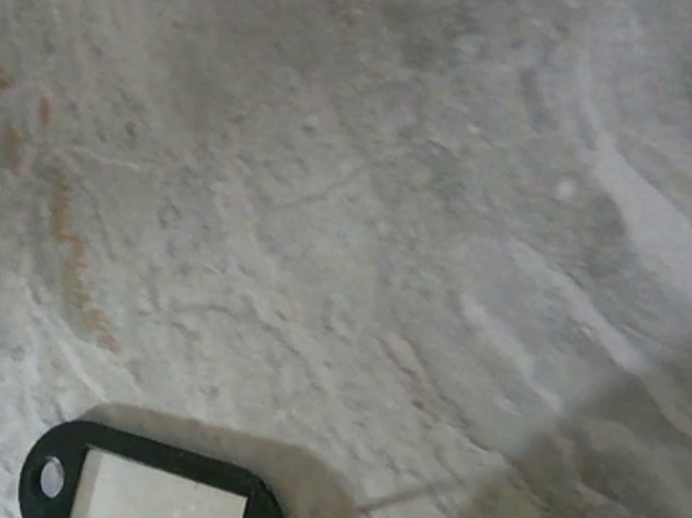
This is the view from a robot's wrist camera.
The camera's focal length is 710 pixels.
the point at (x=671, y=74) distance from lens: 9 cm
further back: the point at (x=468, y=387) or the point at (x=31, y=313): the point at (x=31, y=313)
the point at (x=566, y=170) distance from lens: 10 cm
viewer distance to the point at (x=427, y=273): 10 cm
sensor-to-point at (x=405, y=441) distance: 10 cm
distance camera to the point at (x=515, y=349): 10 cm
